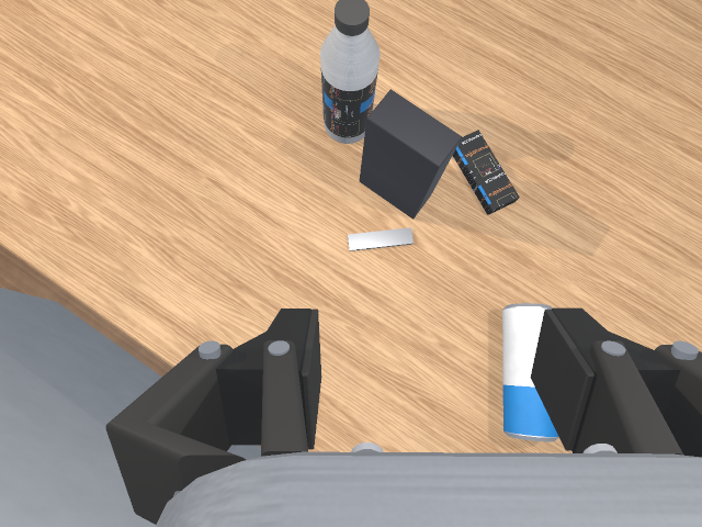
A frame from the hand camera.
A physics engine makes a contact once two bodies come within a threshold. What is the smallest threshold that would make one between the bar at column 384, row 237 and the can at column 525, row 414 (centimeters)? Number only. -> 12.2
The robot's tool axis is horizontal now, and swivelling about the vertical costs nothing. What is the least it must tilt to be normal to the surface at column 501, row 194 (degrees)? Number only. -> 90
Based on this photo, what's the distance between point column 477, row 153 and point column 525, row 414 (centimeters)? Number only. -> 29.4
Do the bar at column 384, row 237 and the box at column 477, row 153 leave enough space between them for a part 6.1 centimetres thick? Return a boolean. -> True
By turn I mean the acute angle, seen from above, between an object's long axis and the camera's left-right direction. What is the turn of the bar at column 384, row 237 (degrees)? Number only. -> 7
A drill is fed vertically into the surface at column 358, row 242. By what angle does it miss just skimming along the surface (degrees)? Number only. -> 90
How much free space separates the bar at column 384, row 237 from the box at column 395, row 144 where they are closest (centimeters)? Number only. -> 1.2
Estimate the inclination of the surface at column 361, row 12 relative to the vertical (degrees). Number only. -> 89
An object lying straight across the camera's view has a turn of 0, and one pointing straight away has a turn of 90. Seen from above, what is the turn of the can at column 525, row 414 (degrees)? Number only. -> 86
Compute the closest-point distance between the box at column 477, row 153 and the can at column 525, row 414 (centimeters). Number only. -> 11.0
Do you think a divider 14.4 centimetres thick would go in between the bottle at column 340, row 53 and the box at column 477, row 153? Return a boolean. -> False
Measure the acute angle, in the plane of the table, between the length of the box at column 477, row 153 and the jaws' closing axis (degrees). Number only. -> 63
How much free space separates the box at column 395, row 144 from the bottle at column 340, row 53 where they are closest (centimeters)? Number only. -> 3.2
